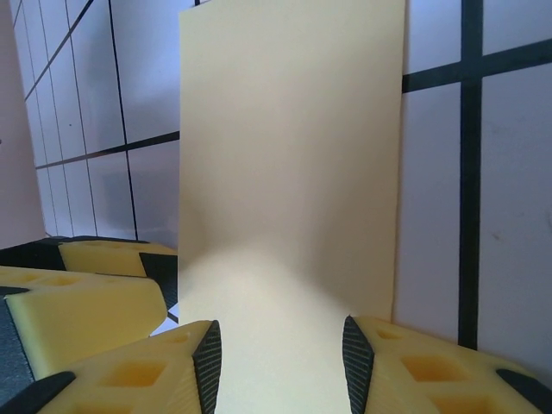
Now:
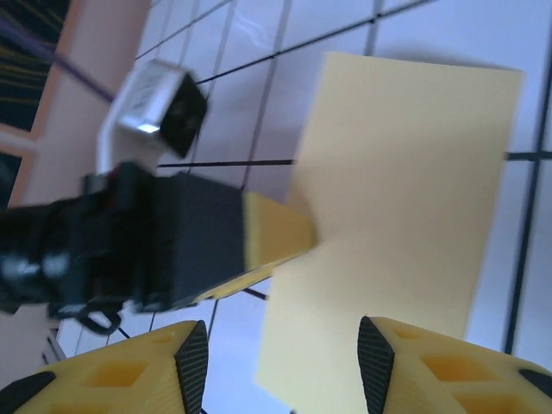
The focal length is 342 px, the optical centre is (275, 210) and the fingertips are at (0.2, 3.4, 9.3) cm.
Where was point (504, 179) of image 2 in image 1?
[407, 121]
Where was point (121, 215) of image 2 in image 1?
out of view
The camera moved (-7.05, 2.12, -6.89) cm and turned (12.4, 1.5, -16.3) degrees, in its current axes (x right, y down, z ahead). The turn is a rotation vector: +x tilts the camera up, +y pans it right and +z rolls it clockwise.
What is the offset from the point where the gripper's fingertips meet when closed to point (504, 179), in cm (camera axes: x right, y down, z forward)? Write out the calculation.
Same point in image 1: (407, 121)
Lens distortion: small
Corrected for the turn = (407, 121) rotated by (-12.4, -1.5, 16.3) degrees = (403, 234)
Shift in x = 403 − 504 = -101 px
Pixels from centre = 403 − 275 = 128 px
Depth = (focal length × move right − pixels from centre × move ahead) / shift = (342 × (-7.05) − 128 × (-6.89)) / (-101) = (-2411.1 − (-881.92)) / (-101) = -1529.18 / (-101) = 15.1 cm
Right of the camera = (x − centre x) × depth / focal length = (504 − 275) × 15.1 / 342 = 10.1 cm
Down from the camera = (y − centre y) × depth / focal length = (179 − 210) × 15.1 / 342 = -1.4 cm
Offset = (right, down, depth) − fingertips = (10.1, -1.4, 15.1) − (0.2, 3.4, 9.3) = (9.9, -4.8, 5.8) cm
If I closed now, would that point be between the fingertips? no
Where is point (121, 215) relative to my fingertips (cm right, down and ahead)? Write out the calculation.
Same point in image 1: out of view, so can't triangulate
Depth by eye ≈ 14.6 cm
Right of the camera = (x − centre x) × depth / focal length = (121 − 275) × 14.6 / 342 = -6.6 cm
Down from the camera = (y − centre y) × depth / focal length = (215 − 210) × 14.6 / 342 = 0.2 cm
Offset = (right, down, depth) − fingertips = (-6.6, 0.2, 14.6) − (0.2, 3.4, 9.3) = (-6.8, -3.2, 5.3) cm
If I closed now, would that point be between the fingertips? no
